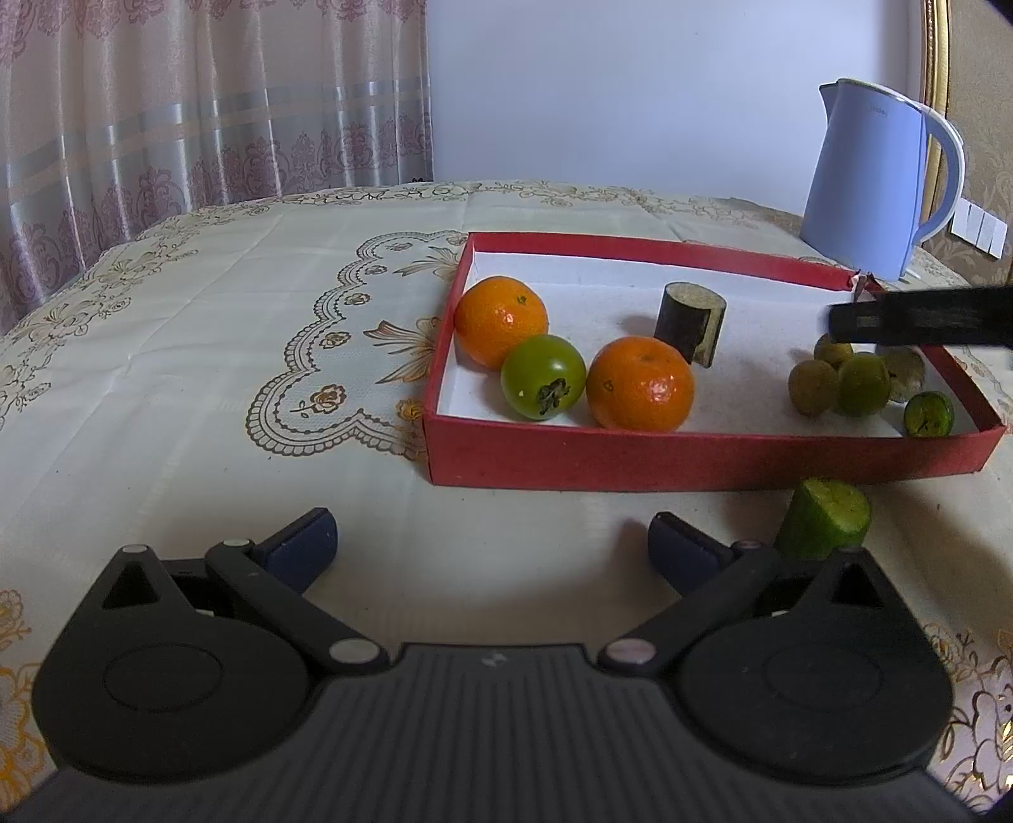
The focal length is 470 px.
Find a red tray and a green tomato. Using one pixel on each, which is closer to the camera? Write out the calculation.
Red tray: at (697, 466), depth ≈ 15.5 cm
Green tomato: at (543, 377), depth ≈ 17.8 cm
Comparison: 15.5 < 17.8
Closer: red tray
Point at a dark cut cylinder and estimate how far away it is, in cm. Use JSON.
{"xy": [691, 323], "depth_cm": 21.6}
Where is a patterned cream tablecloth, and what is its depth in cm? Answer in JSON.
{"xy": [222, 355], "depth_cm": 24.2}
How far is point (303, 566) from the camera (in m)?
0.115
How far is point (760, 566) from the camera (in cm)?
8.0
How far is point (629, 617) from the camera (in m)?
0.128
